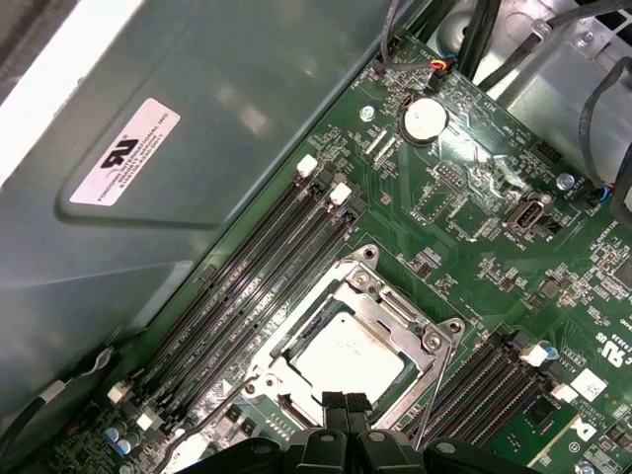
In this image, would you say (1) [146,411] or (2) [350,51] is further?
(1) [146,411]

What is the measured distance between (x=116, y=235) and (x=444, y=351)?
0.506ft

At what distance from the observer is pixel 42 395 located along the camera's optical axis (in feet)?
0.54

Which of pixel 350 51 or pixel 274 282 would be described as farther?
pixel 274 282

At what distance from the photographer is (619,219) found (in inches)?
6.93

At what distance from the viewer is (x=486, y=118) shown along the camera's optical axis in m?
0.19

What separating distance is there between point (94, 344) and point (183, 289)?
4.7 cm

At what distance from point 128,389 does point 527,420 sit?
0.19 meters

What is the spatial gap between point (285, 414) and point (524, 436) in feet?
0.37

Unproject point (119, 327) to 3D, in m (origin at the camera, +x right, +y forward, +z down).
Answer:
(-0.096, 0.191, 0.042)

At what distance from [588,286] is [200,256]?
19.3 centimetres

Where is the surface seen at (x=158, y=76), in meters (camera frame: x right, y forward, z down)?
(-0.033, 0.081, -0.035)

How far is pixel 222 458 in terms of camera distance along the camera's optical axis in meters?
0.09

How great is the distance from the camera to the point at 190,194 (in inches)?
5.51

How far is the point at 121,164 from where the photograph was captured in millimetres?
93

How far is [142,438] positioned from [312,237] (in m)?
0.14

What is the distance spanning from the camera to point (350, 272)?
0.637ft

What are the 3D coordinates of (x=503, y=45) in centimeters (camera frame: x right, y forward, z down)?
(9.9, 20.4, -10.4)

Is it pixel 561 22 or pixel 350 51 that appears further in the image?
pixel 561 22

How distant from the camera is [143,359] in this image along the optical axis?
20.7cm

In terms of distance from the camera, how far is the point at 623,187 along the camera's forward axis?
0.16 m
